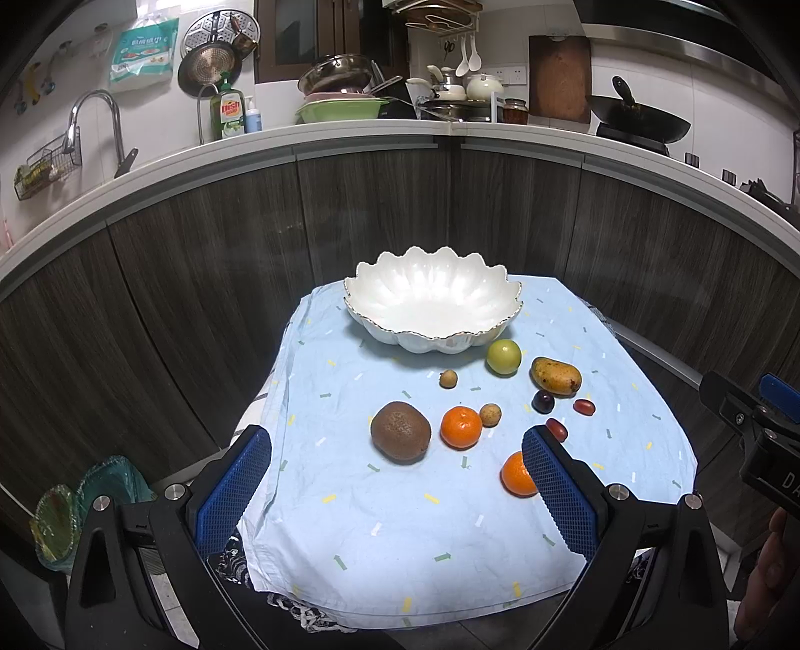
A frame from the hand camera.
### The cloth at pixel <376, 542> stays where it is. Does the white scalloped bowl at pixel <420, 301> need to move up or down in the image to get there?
down

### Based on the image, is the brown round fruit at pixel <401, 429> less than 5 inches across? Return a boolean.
True

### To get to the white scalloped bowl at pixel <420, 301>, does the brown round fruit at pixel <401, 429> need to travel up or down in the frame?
up

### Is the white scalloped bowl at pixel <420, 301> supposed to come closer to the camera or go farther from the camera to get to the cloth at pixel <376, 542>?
closer

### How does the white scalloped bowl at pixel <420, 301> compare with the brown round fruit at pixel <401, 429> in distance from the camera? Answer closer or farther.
farther

